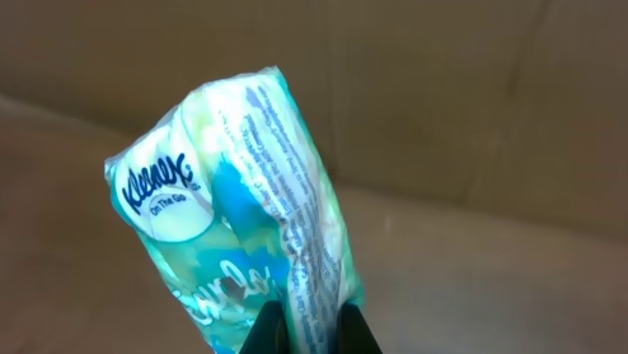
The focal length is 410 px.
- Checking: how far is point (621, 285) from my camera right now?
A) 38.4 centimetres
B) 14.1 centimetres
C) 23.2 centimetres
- A
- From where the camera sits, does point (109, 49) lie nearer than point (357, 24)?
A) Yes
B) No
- B
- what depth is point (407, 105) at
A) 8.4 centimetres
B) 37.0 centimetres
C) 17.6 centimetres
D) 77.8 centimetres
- B
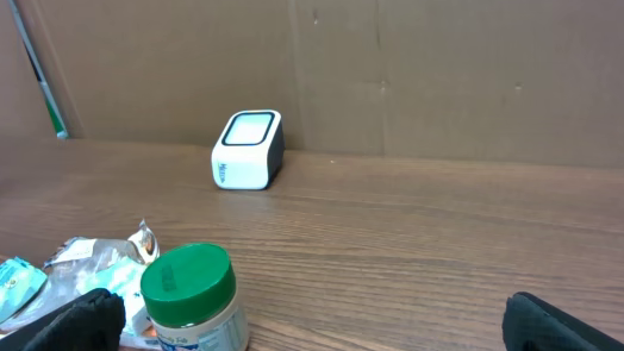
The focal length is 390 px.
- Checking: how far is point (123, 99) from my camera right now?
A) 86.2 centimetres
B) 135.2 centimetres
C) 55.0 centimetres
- A
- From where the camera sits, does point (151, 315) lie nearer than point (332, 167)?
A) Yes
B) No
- A
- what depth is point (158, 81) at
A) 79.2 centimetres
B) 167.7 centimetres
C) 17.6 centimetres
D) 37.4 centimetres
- A
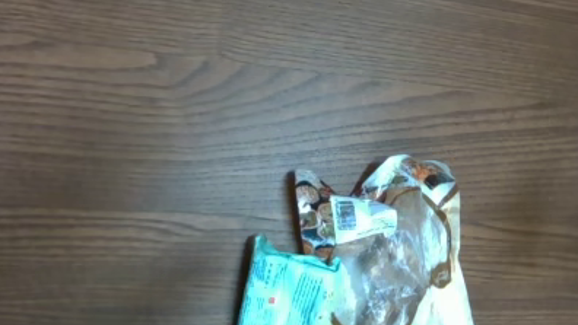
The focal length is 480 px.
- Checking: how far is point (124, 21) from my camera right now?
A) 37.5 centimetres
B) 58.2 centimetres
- A
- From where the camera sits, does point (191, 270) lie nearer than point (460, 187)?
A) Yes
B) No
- A
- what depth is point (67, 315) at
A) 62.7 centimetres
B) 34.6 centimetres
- B
